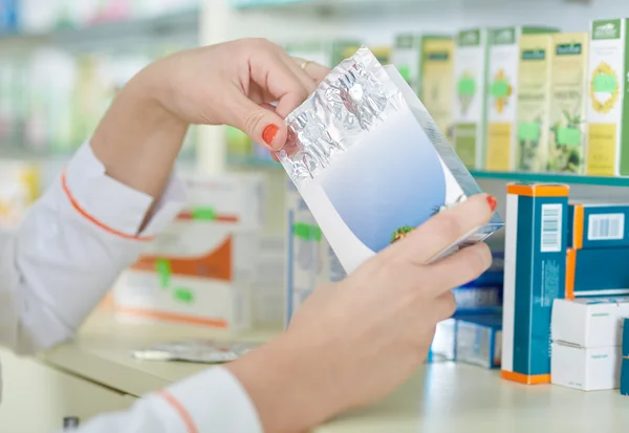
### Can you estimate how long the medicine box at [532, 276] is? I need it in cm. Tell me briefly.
14.7 cm.

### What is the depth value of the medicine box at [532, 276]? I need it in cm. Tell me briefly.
Estimated at 111.1 cm.

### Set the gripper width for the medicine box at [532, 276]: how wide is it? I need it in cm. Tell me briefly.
Best guess: 4.3 cm.

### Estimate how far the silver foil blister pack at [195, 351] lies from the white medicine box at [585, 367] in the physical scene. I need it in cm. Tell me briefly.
Best guess: 31.9 cm.

